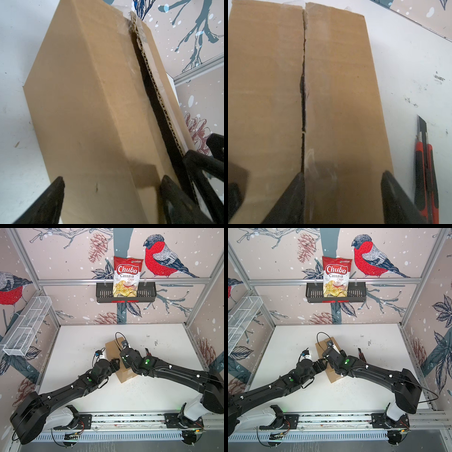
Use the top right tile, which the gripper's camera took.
| the red-black utility knife at x=427, y=170 left-right relation to gripper | Right |
| the red-black utility knife at x=427, y=170 distance along gripper axis | 0.126 m |
